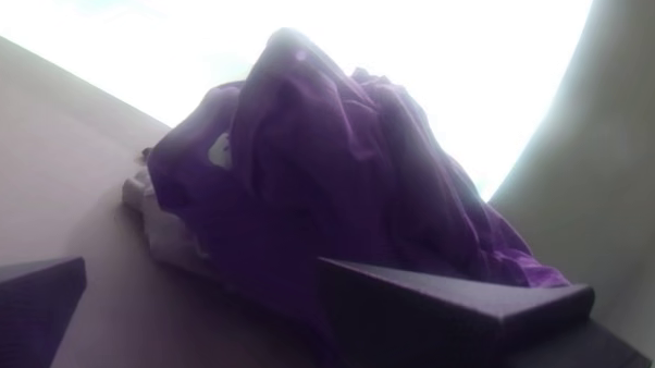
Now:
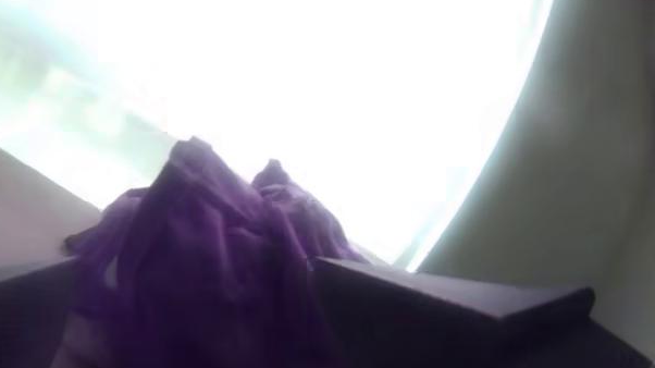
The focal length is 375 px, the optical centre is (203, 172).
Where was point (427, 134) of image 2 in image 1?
[492, 66]
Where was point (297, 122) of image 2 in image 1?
[367, 45]
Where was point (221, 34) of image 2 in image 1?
out of view
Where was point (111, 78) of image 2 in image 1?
[178, 0]
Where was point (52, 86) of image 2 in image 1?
[117, 10]
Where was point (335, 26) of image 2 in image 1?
out of view
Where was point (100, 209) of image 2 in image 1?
[171, 126]
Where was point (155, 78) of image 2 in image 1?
out of view
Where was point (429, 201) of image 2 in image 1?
[494, 136]
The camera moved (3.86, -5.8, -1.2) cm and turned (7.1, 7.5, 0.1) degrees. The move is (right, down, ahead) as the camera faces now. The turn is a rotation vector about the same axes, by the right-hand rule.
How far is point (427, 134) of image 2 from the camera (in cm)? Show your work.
Same point in image 1: (492, 66)
Lens distortion: too large to triangulate
Estimated depth ≈ 65.2 cm
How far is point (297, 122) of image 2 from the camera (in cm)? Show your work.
Same point in image 1: (367, 45)
Lens distortion: too large to triangulate
Estimated depth ≈ 65.3 cm
